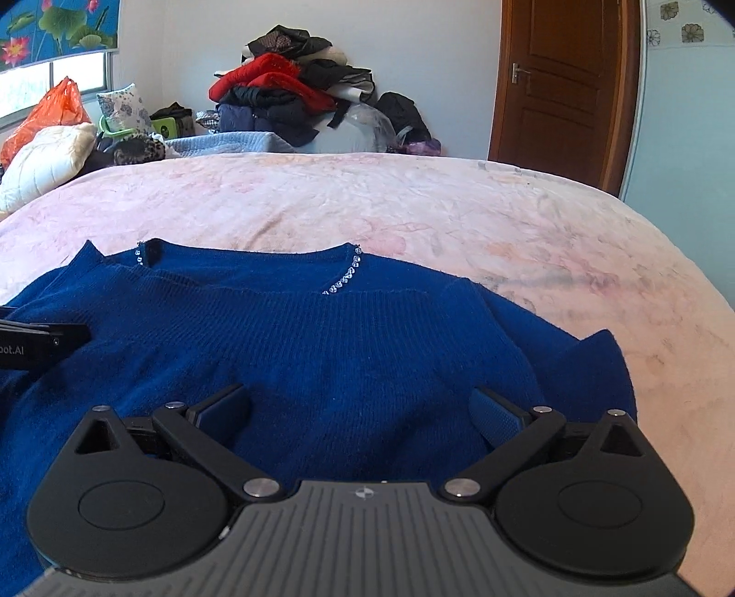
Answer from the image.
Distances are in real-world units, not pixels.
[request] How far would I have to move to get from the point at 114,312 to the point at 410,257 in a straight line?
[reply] roughly 22.1 cm
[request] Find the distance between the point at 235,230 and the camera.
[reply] roughly 30.9 cm
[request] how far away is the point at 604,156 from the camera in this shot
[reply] roughly 176.5 cm
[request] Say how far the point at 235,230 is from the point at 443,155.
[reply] roughly 213.6 cm
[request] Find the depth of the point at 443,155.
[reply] roughly 210.8 cm
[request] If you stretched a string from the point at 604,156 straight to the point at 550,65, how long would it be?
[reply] roughly 73.4 cm
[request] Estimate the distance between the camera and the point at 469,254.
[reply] roughly 27.6 cm
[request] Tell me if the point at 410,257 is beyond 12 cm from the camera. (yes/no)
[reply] yes
